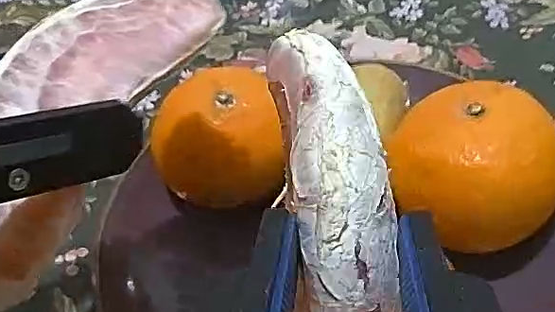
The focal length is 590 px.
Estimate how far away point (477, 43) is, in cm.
34.3
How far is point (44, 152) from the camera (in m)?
0.114
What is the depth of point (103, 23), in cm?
15.9
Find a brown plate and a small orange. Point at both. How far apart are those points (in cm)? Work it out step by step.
Brown plate: at (170, 261), depth ≈ 23.0 cm
Small orange: at (217, 137), depth ≈ 22.7 cm
Gap across the image ≈ 5.7 cm
Depth gap = 23.0 − 22.7 = 0.3 cm
Total distance = √(gap across the image² + depth gap²) = √(5.7² + 0.3²) = 5.7 cm
